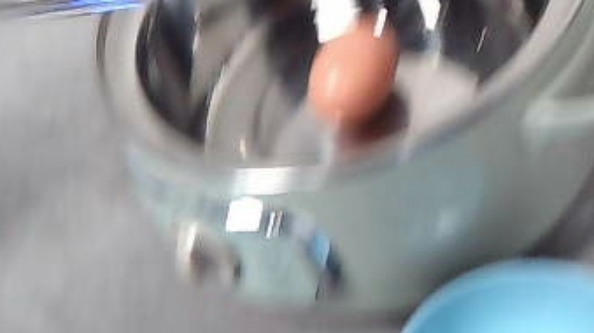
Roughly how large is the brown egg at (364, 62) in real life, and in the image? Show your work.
Actual span ≈ 5.6 cm
Opposite edges: (316, 111), (394, 33)
Span in pixels = √((394 - 316)² + (111 - 33)²) = 110 px
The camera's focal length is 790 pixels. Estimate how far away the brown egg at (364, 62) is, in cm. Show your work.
Distance from the camera = focal length × actual span / span in pixels = 790 × 5.6 / 110 = 40.2 cm
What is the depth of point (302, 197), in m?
0.32
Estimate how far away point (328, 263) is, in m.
0.34
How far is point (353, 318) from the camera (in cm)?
42.7
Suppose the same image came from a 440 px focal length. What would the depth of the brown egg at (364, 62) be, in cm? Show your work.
Distance from the camera = focal length × actual span / span in pixels = 440 × 5.6 / 110 = 22.4 cm
